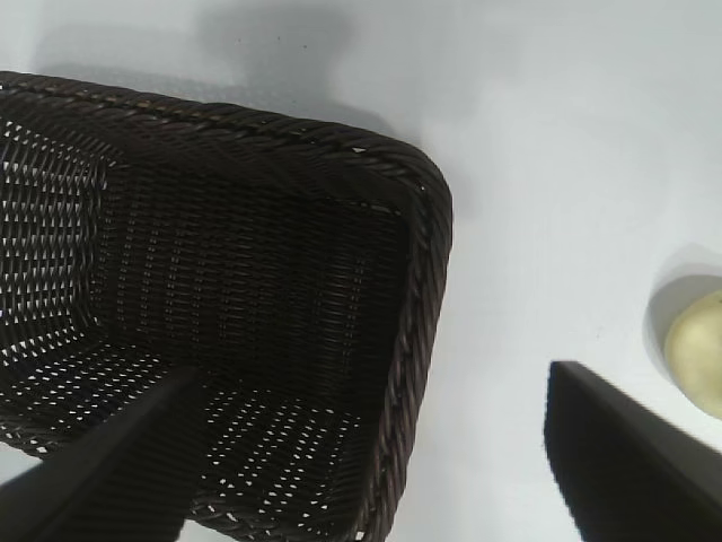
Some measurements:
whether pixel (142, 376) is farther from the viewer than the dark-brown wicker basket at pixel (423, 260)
Yes.

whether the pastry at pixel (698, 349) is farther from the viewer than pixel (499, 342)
No.

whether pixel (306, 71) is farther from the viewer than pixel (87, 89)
Yes.

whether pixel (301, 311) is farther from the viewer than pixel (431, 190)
Yes.

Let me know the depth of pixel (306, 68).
About 36.3cm.

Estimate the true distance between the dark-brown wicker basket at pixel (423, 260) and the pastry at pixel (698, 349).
About 15.2cm.

